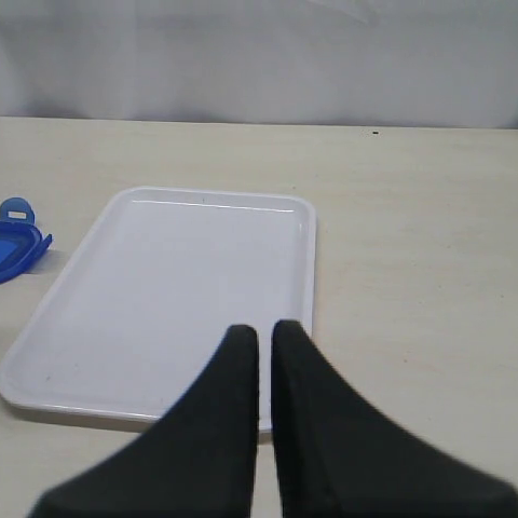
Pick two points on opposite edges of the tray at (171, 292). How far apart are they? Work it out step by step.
Physical size: about 20.5 cm
Edges: (48, 293), (313, 319)
Size in pixels = sqrt((313 - 48)^2 + (319 - 293)^2) = 266 px
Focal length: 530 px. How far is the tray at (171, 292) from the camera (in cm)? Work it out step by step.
Depth = focal length * physical size / size in pixels = 530 * 20.5 / 266 = 40.8 cm
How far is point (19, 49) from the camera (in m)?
0.67
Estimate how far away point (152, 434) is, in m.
0.07
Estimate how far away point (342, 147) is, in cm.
65.1
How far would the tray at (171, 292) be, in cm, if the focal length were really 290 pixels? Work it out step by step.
Depth = focal length * physical size / size in pixels = 290 * 20.5 / 266 = 22.3 cm
